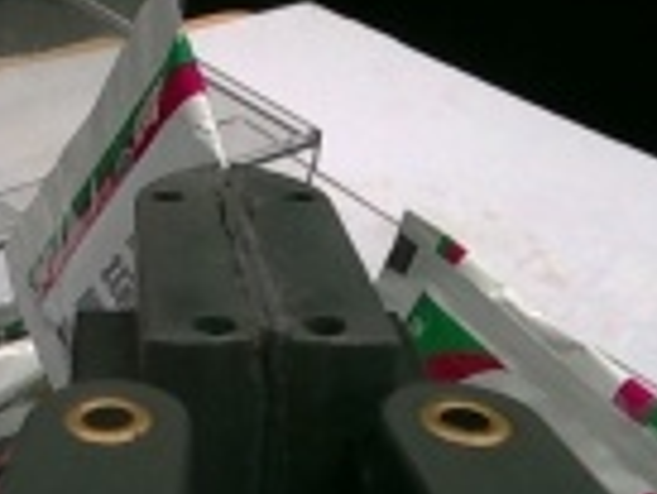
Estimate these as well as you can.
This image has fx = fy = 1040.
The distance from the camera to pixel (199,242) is 0.096 m.
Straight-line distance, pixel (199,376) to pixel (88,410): 0.011 m.
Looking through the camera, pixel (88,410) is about 0.071 m away.
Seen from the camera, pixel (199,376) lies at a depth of 0.080 m.
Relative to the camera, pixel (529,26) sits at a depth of 1.312 m.
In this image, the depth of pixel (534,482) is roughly 0.070 m.
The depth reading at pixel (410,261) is 0.232 m.
